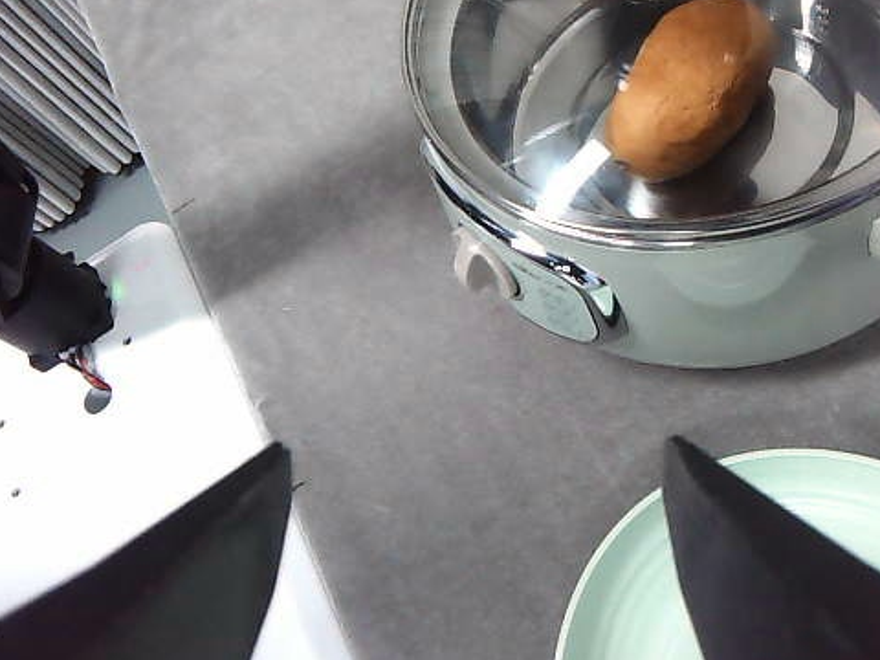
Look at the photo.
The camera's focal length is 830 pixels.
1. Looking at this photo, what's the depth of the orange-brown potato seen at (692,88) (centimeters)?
~35.2 centimeters
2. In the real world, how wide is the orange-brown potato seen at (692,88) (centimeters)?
~5.7 centimeters
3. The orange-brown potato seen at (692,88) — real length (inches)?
~3.5 inches
